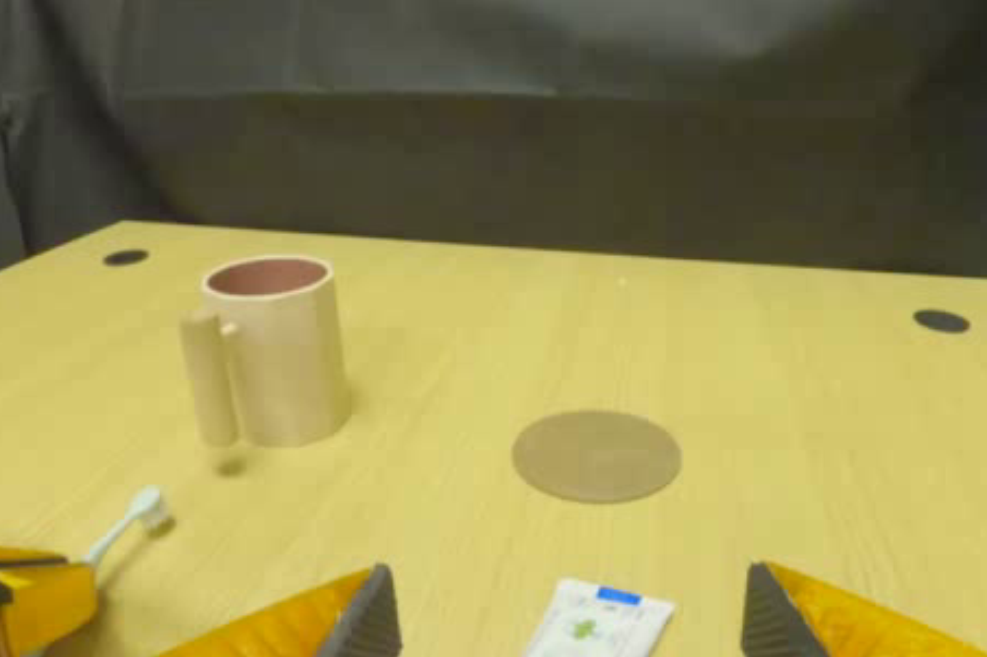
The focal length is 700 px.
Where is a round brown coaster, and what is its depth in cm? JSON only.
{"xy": [595, 459], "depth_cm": 38.4}
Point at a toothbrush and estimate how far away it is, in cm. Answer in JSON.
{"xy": [143, 509], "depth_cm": 27.6}
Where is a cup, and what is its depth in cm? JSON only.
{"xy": [274, 350], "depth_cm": 35.2}
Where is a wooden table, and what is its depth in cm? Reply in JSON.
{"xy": [843, 498], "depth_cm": 34.3}
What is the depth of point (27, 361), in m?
0.43
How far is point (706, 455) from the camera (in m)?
0.39
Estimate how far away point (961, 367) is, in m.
0.49
